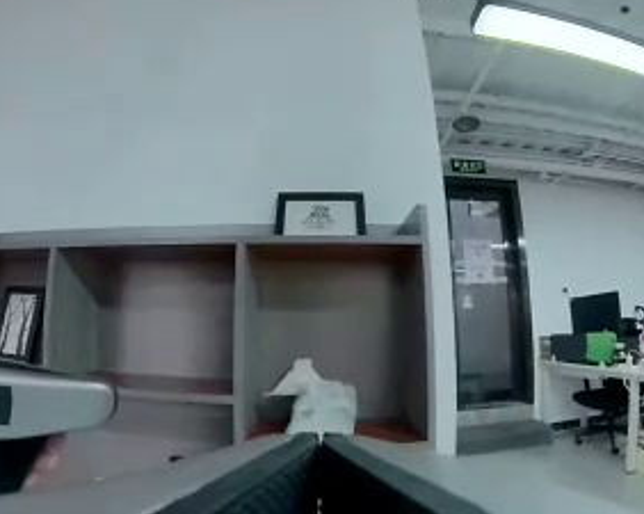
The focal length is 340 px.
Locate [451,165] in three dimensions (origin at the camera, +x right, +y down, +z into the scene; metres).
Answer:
(1.157, -0.829, 2.948)

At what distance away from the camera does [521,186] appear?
3.349m

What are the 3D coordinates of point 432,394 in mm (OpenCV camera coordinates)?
(144, 178, 417)

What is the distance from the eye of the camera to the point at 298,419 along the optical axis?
1.343 feet

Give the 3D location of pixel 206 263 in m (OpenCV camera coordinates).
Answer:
(-0.201, 0.011, 0.584)

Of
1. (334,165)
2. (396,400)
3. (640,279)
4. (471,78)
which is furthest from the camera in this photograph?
(640,279)

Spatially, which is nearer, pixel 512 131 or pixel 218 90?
pixel 218 90

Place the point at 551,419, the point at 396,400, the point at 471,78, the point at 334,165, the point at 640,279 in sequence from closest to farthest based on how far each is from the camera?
1. the point at 396,400
2. the point at 334,165
3. the point at 471,78
4. the point at 551,419
5. the point at 640,279

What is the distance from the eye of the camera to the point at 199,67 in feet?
2.220

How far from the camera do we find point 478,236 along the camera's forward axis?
326.9 cm

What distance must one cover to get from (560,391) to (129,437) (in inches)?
143.76

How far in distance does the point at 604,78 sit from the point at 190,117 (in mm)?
2894

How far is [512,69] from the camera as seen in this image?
6.806 feet

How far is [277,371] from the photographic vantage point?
1.785 ft

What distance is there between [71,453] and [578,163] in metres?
4.347

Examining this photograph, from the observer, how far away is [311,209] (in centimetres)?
58.7

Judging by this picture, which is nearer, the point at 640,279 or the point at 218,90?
the point at 218,90

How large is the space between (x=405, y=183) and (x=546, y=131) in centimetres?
291.1

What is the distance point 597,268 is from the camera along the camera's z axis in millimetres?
3114

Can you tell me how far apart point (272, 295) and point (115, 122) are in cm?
51.3

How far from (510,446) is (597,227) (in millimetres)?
2525

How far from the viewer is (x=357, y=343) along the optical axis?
21.84 inches

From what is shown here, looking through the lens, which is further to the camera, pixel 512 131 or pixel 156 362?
pixel 512 131
